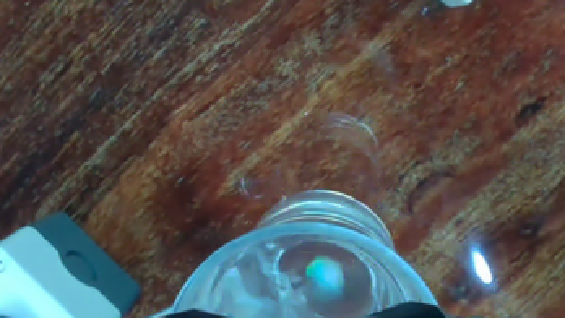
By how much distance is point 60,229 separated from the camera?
1.447ft

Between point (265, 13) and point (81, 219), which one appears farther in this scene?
point (81, 219)

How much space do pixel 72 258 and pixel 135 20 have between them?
5.66 inches

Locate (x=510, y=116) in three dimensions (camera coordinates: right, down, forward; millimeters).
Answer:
(135, -25, 430)

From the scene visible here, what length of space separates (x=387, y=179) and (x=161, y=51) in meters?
0.16

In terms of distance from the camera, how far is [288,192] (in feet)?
1.48

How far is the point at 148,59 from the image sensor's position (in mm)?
443

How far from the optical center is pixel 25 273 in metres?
0.38

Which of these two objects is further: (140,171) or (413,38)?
(140,171)

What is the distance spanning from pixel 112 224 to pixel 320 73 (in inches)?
6.29

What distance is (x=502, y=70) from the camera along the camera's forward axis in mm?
425

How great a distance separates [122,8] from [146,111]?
0.06 m

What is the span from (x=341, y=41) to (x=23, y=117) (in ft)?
0.66

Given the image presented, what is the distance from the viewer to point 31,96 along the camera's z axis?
1.486ft

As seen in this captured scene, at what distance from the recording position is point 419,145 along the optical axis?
43.7 cm

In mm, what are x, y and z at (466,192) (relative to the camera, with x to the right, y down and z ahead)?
(111, 20, 439)

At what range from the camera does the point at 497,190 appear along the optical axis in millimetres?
438

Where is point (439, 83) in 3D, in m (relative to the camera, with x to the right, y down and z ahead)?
(0.093, -0.045, 0.430)

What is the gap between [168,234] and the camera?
1.511 feet

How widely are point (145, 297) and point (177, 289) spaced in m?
0.02
